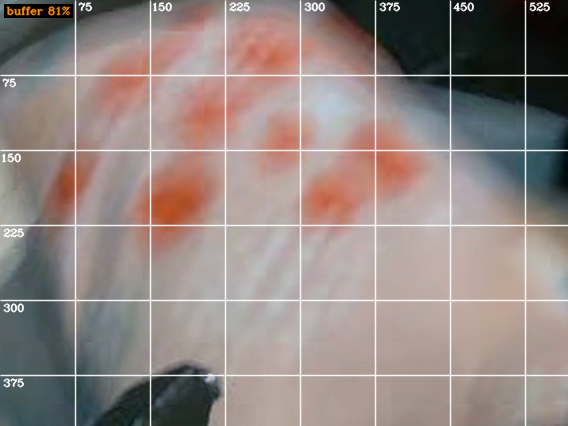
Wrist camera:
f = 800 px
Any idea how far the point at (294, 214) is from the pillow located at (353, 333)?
0.119 m

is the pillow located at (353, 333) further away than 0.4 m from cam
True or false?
True

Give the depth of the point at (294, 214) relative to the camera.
0.614 m

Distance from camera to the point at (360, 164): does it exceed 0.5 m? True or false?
True

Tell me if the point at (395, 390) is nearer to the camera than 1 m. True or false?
True

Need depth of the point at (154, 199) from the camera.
0.643 m

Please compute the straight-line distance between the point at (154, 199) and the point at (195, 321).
0.123 m

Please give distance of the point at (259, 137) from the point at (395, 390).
0.256 m

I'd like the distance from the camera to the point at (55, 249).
0.662 m

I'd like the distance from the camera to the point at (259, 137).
0.671 m

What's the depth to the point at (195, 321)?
0.562 m

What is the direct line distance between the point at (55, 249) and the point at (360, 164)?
0.252 m

